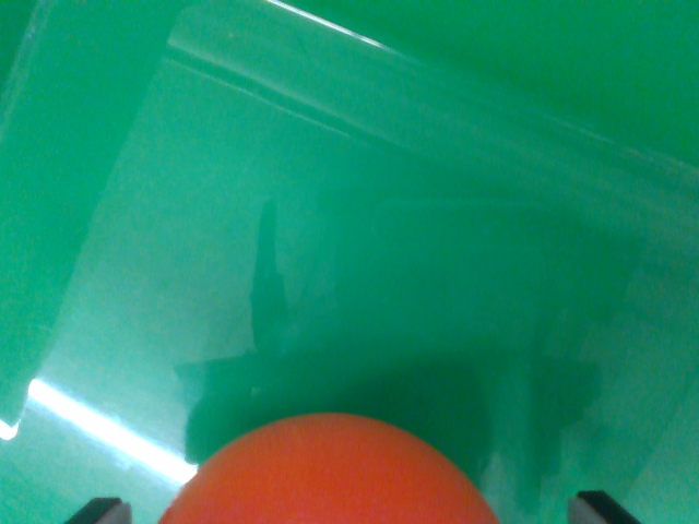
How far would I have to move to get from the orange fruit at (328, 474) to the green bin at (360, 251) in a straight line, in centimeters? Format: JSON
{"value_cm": 6.0}
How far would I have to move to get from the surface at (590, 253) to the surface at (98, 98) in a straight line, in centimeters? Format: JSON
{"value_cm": 12.1}
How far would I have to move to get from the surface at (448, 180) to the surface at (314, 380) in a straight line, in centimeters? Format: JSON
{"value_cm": 5.8}
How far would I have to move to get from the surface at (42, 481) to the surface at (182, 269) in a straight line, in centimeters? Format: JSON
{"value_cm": 6.4}
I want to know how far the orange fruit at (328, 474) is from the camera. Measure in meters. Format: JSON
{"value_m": 0.114}
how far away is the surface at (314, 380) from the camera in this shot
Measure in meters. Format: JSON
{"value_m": 0.162}
